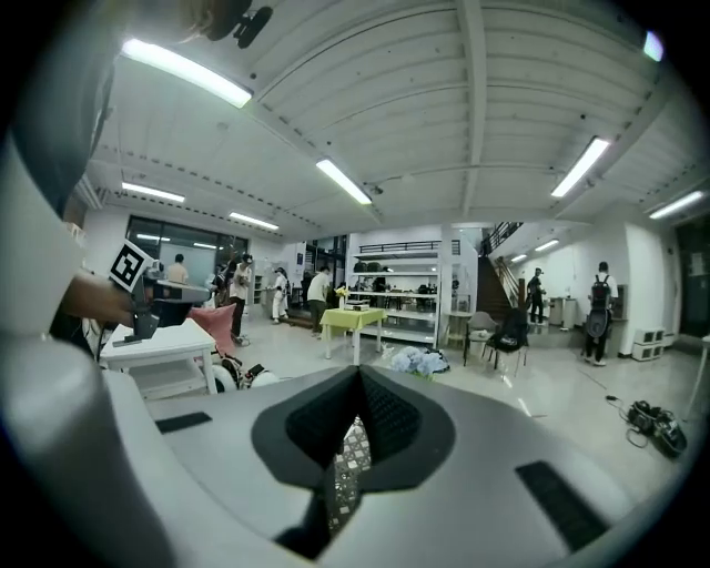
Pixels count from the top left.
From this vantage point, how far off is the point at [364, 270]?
3.670 meters.
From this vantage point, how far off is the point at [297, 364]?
2.130 meters.
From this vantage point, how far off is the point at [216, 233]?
4.064 meters.
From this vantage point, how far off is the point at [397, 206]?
3.298 meters.
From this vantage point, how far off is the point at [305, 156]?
1.683 meters.
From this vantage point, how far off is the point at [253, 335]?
3.077 meters.
